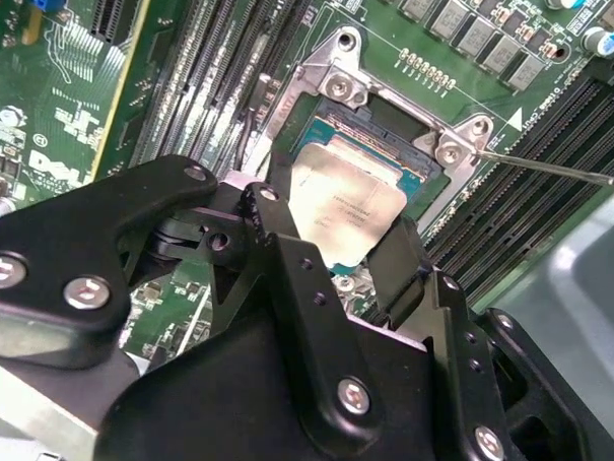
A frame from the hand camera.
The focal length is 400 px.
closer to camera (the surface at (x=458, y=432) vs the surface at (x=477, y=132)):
the surface at (x=458, y=432)
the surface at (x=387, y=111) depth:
5.6 inches
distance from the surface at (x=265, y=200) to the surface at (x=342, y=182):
1.6 inches
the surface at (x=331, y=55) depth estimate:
5.2 inches
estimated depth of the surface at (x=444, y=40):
5.0 inches
